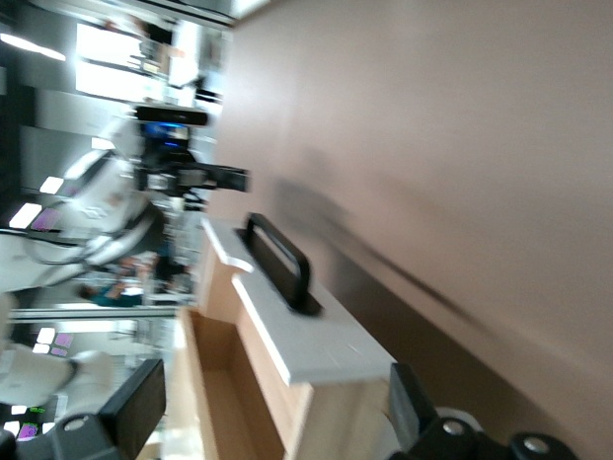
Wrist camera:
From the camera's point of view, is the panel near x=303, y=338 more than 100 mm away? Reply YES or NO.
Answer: YES
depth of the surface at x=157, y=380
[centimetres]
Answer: 14.2 cm
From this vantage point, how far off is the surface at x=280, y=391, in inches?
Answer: 15.5 in
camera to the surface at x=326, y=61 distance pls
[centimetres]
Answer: 62.1 cm
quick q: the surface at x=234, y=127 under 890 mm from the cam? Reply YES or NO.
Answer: NO
